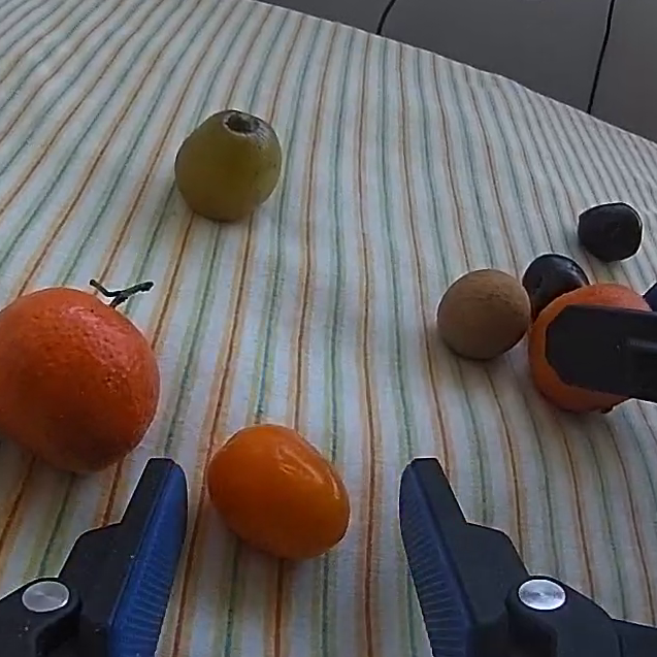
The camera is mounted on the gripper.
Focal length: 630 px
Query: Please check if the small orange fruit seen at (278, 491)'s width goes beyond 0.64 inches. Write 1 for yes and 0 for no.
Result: 1
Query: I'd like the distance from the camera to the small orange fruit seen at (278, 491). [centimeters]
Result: 11.3 centimeters
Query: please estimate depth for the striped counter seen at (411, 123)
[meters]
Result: 0.266 meters
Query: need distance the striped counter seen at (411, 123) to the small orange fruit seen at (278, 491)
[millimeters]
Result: 199 millimeters
